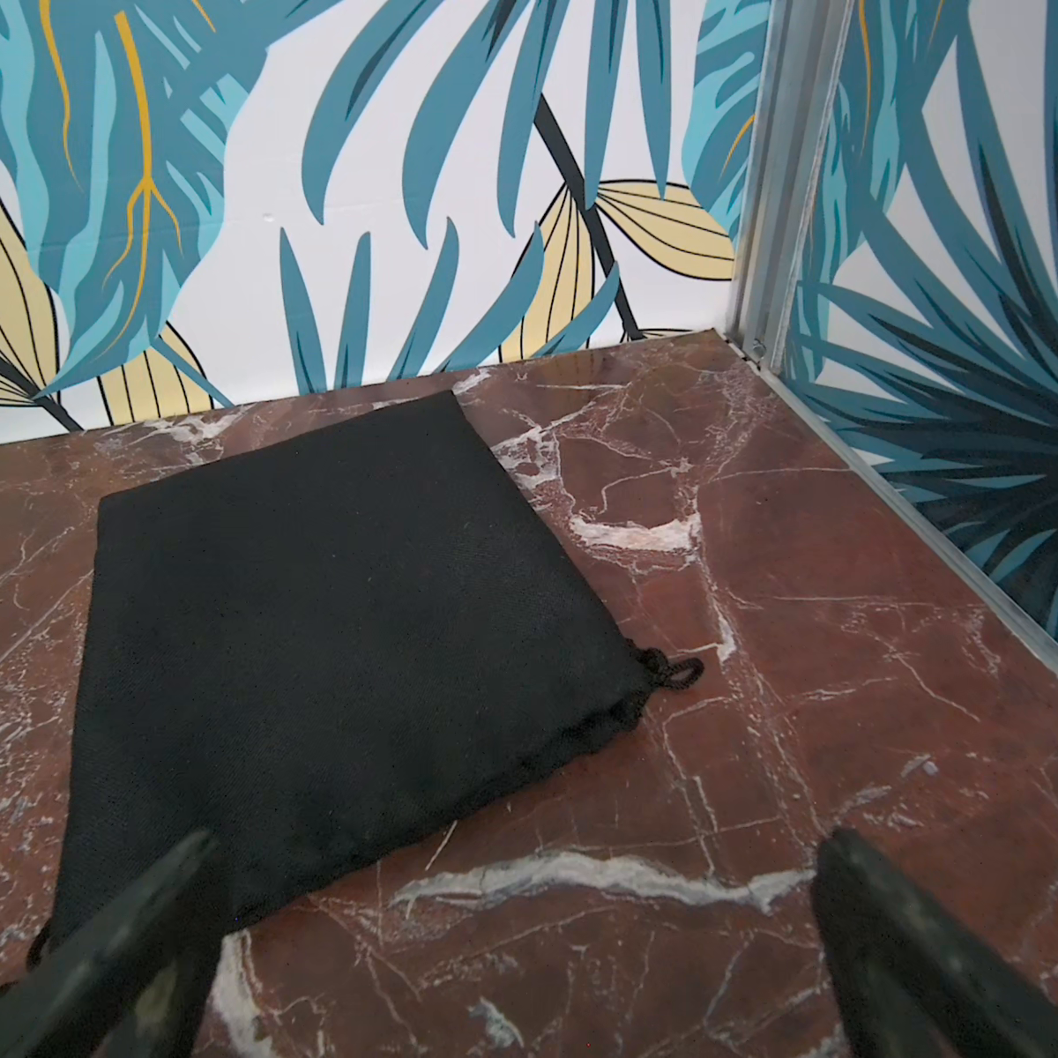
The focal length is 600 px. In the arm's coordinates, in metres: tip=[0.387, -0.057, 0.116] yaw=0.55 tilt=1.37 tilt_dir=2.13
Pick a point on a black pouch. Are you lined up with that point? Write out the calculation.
Black pouch: at (326, 596)
Where the gripper would land if lowered vertically: (546, 1050)
Offset right in the image ≈ -0.094 m
Offset up in the image ≈ 0.148 m
Image right, in the arm's axes = (cos(yaw), sin(yaw)) = (cos(0.55), sin(0.55)) = (0.853, 0.523)
Image up, in the arm's axes = (-sin(yaw), cos(yaw)) = (-0.523, 0.853)
Move = offset right × image right + offset up × image up = -0.094 × (0.853, 0.523) + 0.148 × (-0.523, 0.853) = (-0.158, 0.077) m
Goal = tip + move = (0.387, -0.057) + (-0.158, 0.077) = (0.229, 0.020) m
Length of the move = √((-0.158)² + 0.077²) = 0.176 m
Lined up (within 0.02 m)? 0.176 ≥ 0.02, so no
